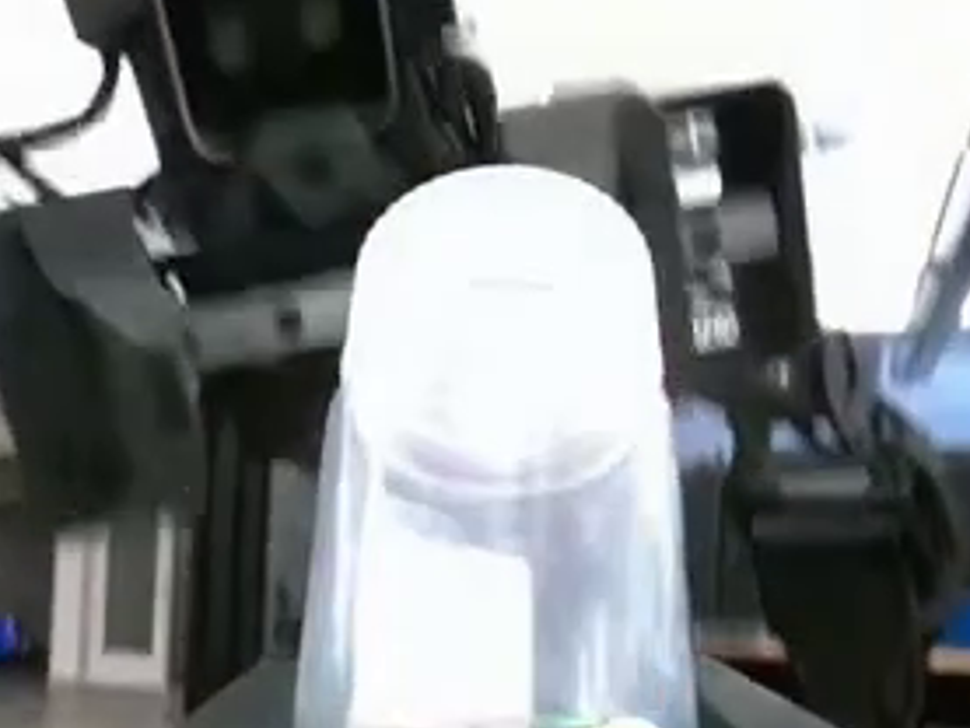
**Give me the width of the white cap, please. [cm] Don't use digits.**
three centimetres

